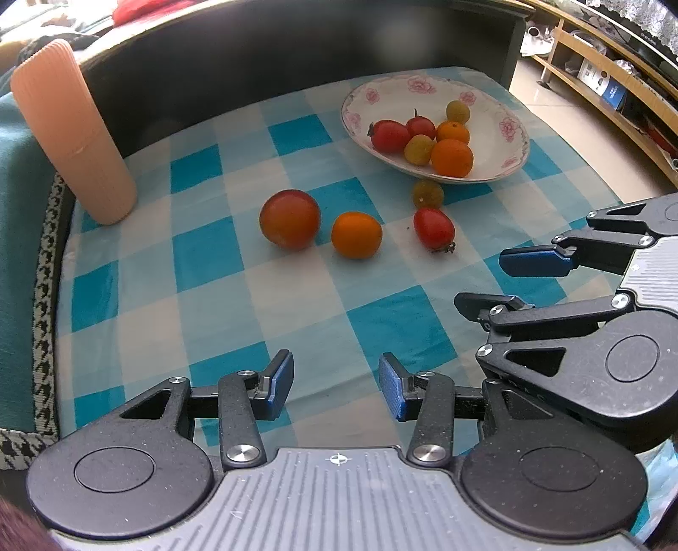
A gripper closing on the orange at pixel (356, 232) needs an opening of about 1.4 in.
The straight-line distance between the large red tomato at pixel (290, 215) and the white floral-rimmed plate at pixel (500, 140) is 9.1 in.
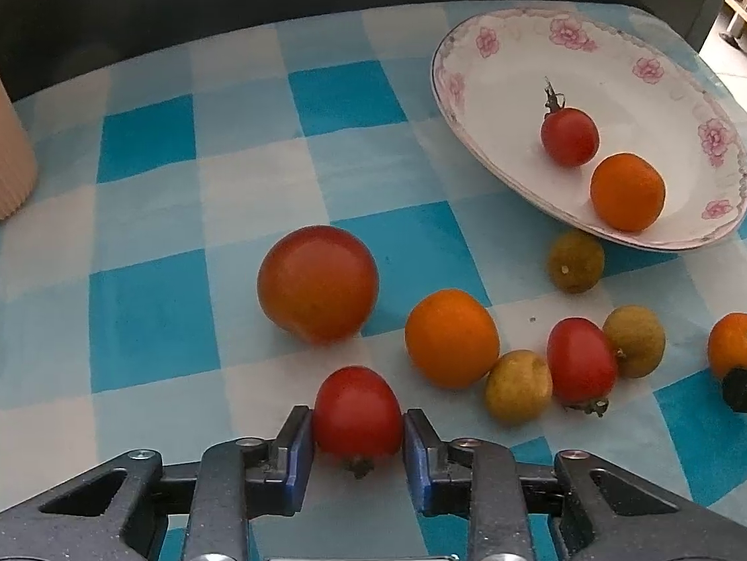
A gripper closing on the large orange-red tomato at pixel (316, 281) needs an opening of about 1.6 in.
The straight-line distance between the large orange-red tomato at pixel (316, 281) and the small red tomato at pixel (581, 359) is 3.9 in.
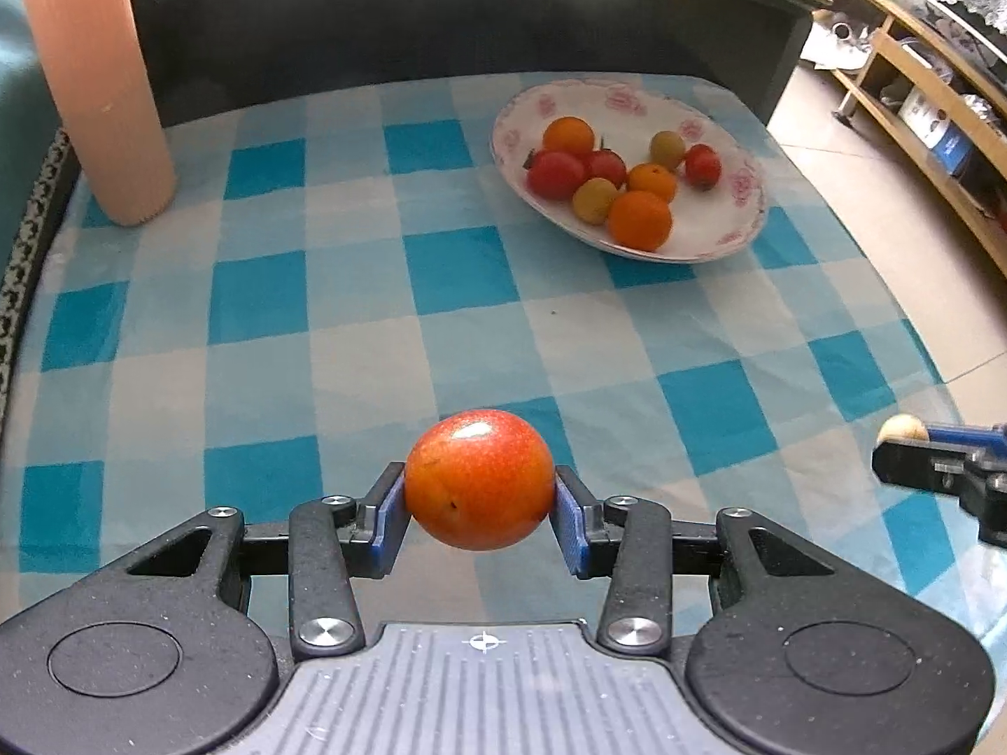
A gripper closing on the red-orange tomato at pixel (479, 476) needs an opening of about 1.5 in.
The straight-line distance between the white flowered plate at pixel (720, 220) and the blue-and-white checked cloth at pixel (343, 280) is 9.4 in.
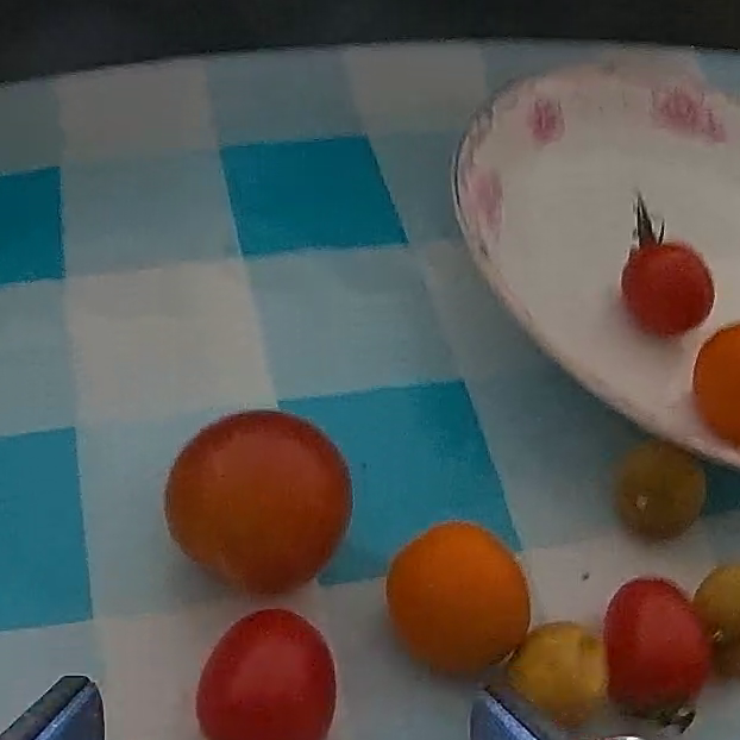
The straight-line distance between the large orange-red tomato at pixel (258, 499) and the orange at pixel (457, 584) is 1.9 in.
